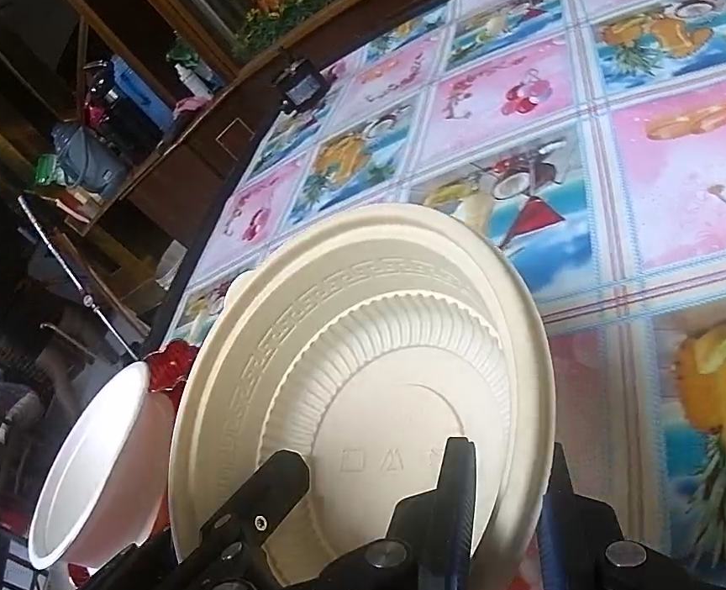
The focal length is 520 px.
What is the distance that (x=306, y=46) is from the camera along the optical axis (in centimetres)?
136.3

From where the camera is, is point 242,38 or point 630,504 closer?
point 630,504

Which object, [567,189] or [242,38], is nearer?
[567,189]

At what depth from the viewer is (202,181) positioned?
5.375ft

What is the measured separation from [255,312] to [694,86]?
0.875 ft

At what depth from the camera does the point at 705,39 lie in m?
0.26

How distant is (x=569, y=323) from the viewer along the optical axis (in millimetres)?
207

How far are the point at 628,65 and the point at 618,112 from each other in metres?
0.06

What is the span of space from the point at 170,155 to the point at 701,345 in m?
1.67

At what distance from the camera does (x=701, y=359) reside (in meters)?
0.16

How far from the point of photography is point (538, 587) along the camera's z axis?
148 millimetres

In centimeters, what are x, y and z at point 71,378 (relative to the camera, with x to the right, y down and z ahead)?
(-239.3, 60.6, 365.7)

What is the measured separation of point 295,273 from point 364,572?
0.417ft

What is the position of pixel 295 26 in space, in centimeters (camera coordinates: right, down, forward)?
(-23.5, -76.3, 135.0)

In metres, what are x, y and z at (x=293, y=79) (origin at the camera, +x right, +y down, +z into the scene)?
(-0.101, -0.274, 0.627)

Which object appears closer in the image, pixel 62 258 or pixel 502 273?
pixel 502 273

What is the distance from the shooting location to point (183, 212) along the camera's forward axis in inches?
69.61

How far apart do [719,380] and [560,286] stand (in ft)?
0.29

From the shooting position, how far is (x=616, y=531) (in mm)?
78

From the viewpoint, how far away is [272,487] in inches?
6.50

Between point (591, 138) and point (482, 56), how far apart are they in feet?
0.68

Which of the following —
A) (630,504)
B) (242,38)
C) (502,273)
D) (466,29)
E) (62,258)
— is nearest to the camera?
(502,273)

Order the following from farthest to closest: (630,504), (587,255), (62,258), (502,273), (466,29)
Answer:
(62,258), (466,29), (587,255), (630,504), (502,273)
